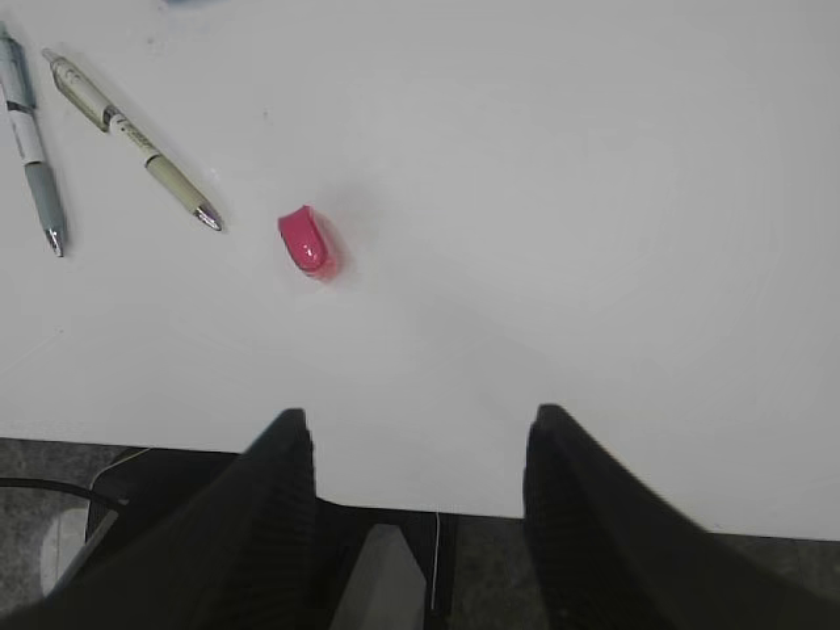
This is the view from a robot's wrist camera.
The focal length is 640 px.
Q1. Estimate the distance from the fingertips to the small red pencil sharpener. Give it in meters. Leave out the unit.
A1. 0.225

